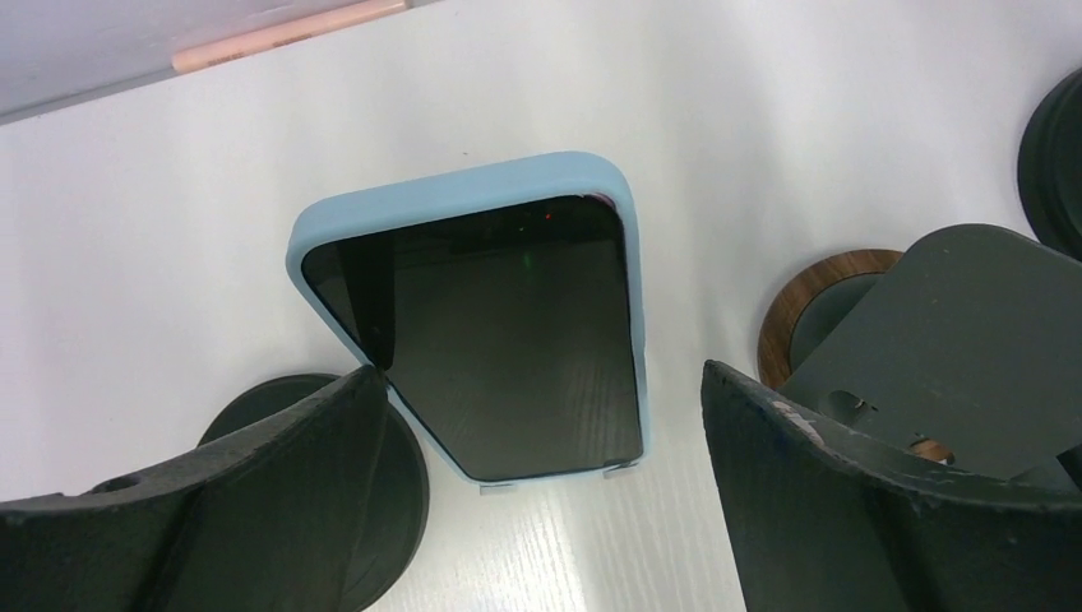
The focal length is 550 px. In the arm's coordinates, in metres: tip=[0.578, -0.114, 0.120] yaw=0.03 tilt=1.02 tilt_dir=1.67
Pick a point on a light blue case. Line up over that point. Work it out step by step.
Light blue case: at (491, 325)
Going straight down, the gripper lands at: (546, 377)
Error right in the picture ≈ -0.012 m
Error up in the picture ≈ 0.013 m
Picture right, in the arm's axes = (cos(yaw), sin(yaw)) = (cos(0.03), sin(0.03)) = (1.000, 0.030)
Picture up, in the arm's axes = (-sin(yaw), cos(yaw)) = (-0.030, 1.000)
Move = error right × picture right + error up × picture up = -0.012 × (1.000, 0.030) + 0.013 × (-0.030, 1.000) = (-0.012, 0.013) m
Target = tip + move = (0.578, -0.114) + (-0.012, 0.013) = (0.566, -0.101) m
Distance to move = √((-0.012)² + 0.013²) = 0.018 m
Lined up before moving (within 0.02 m)? 0.018 < 0.02, so yes
